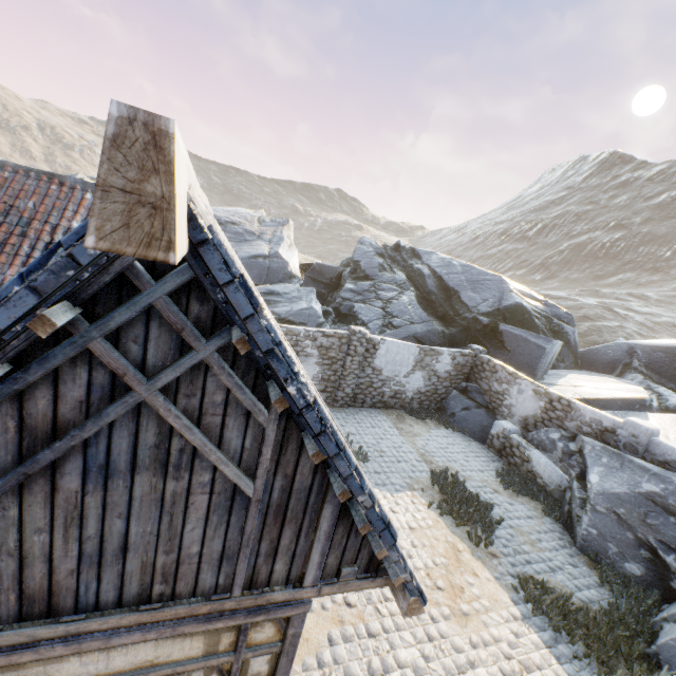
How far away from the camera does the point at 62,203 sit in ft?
22.1

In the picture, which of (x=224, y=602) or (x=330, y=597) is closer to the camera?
(x=224, y=602)

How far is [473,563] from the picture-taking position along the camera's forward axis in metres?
7.59

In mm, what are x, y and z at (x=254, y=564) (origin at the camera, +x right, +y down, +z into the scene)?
(-670, 1807, 2695)

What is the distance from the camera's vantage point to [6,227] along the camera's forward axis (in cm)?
607

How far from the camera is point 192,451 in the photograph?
7.30 ft

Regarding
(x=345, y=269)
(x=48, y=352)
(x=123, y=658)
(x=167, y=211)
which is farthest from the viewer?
(x=345, y=269)

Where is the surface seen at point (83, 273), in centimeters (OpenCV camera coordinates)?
(-110, -28, 146)

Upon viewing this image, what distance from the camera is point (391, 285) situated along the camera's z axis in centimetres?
1988

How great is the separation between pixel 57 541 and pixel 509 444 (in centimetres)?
1325

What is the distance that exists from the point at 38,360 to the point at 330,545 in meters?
2.50

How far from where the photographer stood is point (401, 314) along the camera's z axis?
57.7ft

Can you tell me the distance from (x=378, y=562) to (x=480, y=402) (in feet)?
41.2

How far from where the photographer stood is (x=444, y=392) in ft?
49.7

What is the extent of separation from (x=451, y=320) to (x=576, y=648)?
13.9 metres

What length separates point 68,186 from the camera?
691 cm

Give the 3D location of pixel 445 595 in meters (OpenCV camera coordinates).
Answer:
(2.11, 5.07, 6.66)

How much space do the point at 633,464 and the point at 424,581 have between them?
6.73 m

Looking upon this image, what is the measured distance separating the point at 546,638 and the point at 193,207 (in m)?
9.05

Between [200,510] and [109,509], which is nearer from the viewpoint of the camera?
[109,509]

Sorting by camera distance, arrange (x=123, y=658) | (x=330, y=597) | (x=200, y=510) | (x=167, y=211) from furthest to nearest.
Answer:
(x=330, y=597) > (x=123, y=658) > (x=200, y=510) > (x=167, y=211)

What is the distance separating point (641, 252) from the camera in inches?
2557

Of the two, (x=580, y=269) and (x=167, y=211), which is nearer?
(x=167, y=211)
